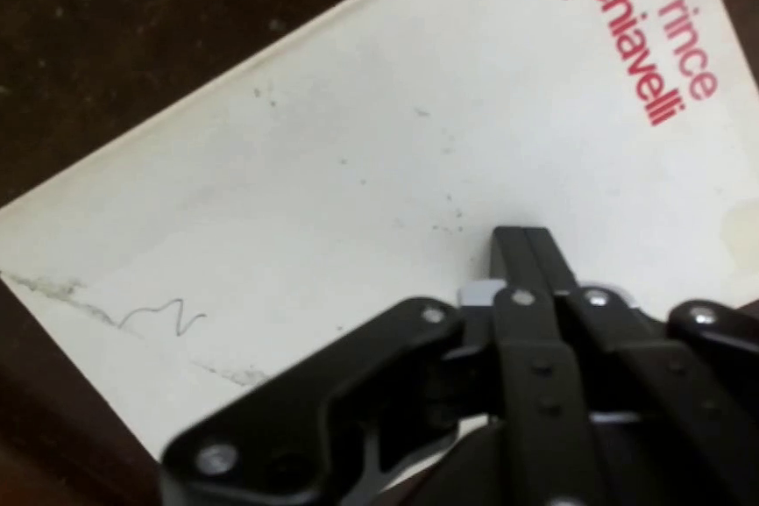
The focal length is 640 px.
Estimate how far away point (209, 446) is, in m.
0.087
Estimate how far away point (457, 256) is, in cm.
17.6
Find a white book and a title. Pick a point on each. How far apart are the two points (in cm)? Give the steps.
White book: pixel (516, 90), depth ≈ 16.4 cm
Title: pixel (661, 95), depth ≈ 16.7 cm
Difference across the image ≈ 3.8 cm
Depth difference = 16.7 − 16.4 = 0.3 cm
Total distance = √(difference across the image² + depth difference²) = √(3.8² + 0.3²) = 3.8 cm
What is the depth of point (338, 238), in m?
0.172
